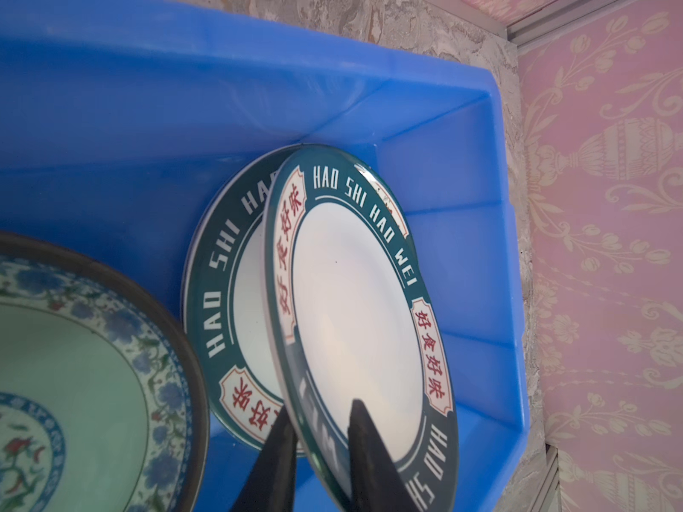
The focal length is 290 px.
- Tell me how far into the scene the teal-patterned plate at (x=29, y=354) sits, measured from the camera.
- approx. 9.1cm
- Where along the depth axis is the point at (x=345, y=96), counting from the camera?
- approx. 12.5cm
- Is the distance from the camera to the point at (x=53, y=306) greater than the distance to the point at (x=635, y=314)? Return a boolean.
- false
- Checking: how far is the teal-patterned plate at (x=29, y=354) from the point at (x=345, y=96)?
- approx. 14.8cm
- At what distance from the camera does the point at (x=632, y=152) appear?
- approx. 44.4cm
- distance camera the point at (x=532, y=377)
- approx. 52.1cm
